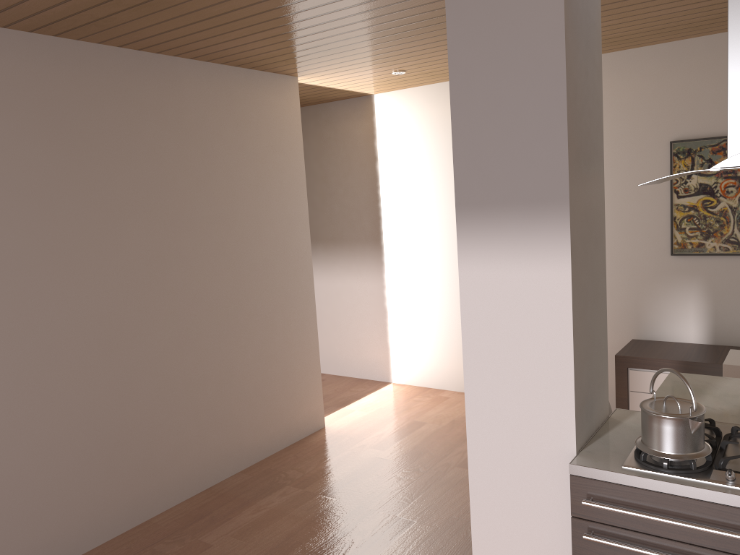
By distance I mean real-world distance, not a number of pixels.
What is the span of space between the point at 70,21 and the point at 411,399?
3891mm

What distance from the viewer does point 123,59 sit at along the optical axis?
3569mm

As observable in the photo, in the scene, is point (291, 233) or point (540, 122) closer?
point (540, 122)

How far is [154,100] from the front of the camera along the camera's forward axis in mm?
3738

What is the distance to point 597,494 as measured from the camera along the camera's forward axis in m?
2.01

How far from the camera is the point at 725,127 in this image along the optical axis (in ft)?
14.0

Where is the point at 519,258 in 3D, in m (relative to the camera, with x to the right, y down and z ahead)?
(0.50, -0.06, 2.13)

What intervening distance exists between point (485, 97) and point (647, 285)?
3.13 m

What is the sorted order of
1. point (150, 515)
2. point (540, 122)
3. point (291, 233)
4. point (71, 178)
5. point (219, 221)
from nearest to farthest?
point (540, 122) < point (71, 178) < point (150, 515) < point (219, 221) < point (291, 233)

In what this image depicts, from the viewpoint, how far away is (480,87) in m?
2.12

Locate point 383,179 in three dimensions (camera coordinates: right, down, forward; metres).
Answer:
(0.12, -0.90, 5.88)

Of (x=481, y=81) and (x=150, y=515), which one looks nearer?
(x=481, y=81)

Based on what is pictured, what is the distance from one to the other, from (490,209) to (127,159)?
7.61ft

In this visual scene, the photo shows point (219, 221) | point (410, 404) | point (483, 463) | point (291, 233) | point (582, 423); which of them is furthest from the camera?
point (410, 404)

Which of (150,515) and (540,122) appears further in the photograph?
(150,515)

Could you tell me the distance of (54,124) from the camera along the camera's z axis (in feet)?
10.7

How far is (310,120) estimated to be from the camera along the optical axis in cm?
627

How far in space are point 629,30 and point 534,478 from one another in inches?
119

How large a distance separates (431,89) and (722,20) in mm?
2266

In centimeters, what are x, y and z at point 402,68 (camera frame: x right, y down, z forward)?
(24, -153, 469)

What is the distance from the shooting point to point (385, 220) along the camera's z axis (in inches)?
234

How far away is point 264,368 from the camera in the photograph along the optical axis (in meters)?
4.52

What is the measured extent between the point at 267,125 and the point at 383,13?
4.98 feet
